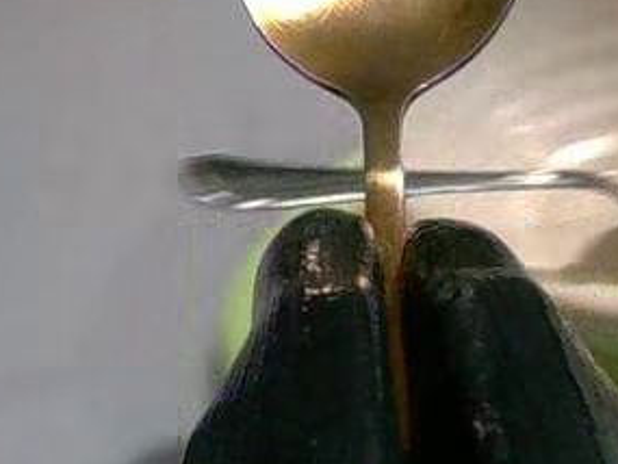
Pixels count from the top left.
Input: Please identify which of the silver fork at (491,187) and the surface at (454,304) is nearest the camera.
Output: surface at (454,304)
Input: What is the depth value of the surface at (361,3) (meters)? Round it. Just the number.
Output: 0.12
Input: Please identify which of the surface at (556,341) and the surface at (580,161) is nearest the camera.
Output: surface at (556,341)
Input: i need the depth for the surface at (588,11)
Use meters. Round it. Just the number.
Output: 0.25
Input: Depth comparison between the surface at (337,254) and the surface at (506,460): which is farther?
Output: surface at (337,254)
